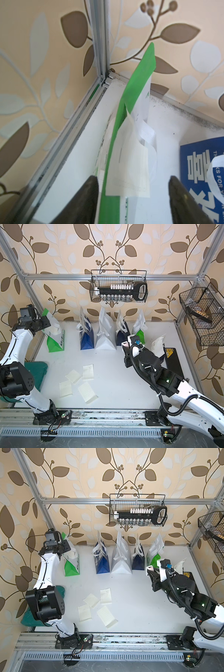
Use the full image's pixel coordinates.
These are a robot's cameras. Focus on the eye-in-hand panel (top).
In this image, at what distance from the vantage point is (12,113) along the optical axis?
0.241 meters

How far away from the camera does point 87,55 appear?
1.225 feet

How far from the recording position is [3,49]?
188 millimetres

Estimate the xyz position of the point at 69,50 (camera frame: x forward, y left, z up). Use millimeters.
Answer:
(298, 91, 127)

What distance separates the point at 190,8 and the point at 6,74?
12.87 inches

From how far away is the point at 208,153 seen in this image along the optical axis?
25.6cm

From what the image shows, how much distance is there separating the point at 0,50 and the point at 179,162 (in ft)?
1.396

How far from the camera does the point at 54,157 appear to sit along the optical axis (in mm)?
370

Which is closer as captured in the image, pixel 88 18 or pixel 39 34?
pixel 39 34

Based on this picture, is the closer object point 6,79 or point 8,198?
point 6,79

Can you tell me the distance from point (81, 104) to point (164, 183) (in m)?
0.339

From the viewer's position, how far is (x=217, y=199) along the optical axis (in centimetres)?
21.1

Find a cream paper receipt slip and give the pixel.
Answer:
(129, 165)

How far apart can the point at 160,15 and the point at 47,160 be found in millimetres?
440

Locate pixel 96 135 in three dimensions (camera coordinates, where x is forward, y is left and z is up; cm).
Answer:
(36.8, 4.0, -6.3)

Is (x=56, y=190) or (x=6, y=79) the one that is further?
(x=56, y=190)

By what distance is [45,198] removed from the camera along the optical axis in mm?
313

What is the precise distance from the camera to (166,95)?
43.6cm
